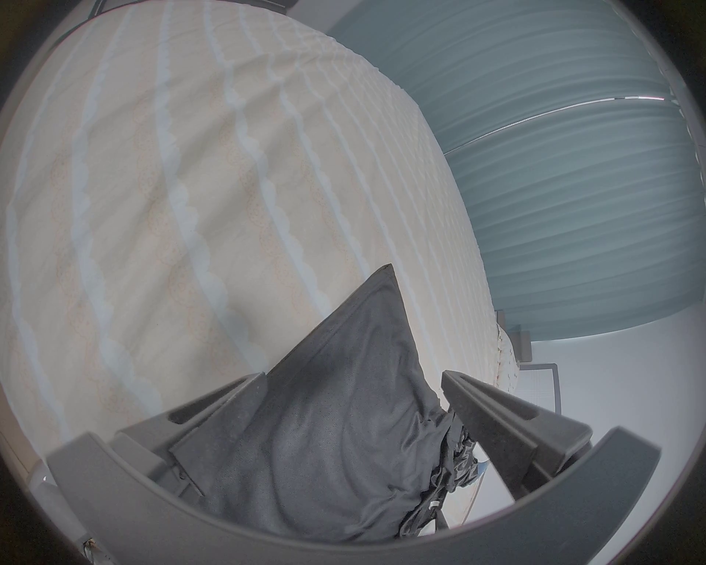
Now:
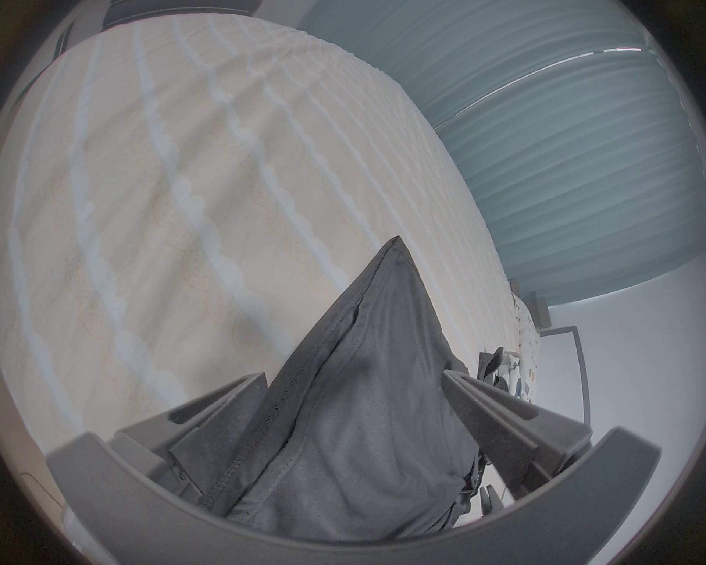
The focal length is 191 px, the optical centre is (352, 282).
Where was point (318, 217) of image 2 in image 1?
[311, 241]
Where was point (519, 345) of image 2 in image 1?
[497, 376]
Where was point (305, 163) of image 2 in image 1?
[307, 182]
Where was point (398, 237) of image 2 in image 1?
[389, 265]
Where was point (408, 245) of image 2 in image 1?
[398, 275]
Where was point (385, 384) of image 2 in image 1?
[354, 411]
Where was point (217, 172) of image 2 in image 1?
[215, 183]
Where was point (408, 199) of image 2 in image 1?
[406, 227]
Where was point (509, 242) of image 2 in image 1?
[501, 274]
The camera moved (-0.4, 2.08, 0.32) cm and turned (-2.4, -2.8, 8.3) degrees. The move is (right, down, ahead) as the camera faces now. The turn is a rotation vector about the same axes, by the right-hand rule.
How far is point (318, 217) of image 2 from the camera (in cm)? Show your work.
Match in image 1: (311, 241)
Lens distortion: small
Without the rotation = (311, 241) rotated by (2.4, 2.8, -8.3) degrees = (314, 239)
Shift in y = 239 - 217 = 22 px
Pixels from centre = 239 - 282 = -43 px
Depth = (focal length * move down - pixels from centre * move ahead) / shift = (191 * 2.08 - (-43) * 0.32) / 22 = (397.28 - (-13.76)) / 22 = 411.04 / 22 = 18.7 cm
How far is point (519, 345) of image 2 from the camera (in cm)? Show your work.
Match in image 1: (497, 376)
Lens distortion: too large to triangulate
Depth ≈ 81.1 cm
